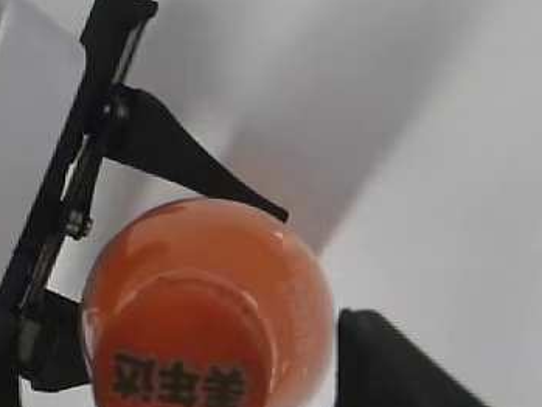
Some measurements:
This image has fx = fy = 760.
> What distance lies between the cap at pixel column 176, row 378 and the tips of the gripper?
Roughly 0.2 centimeters
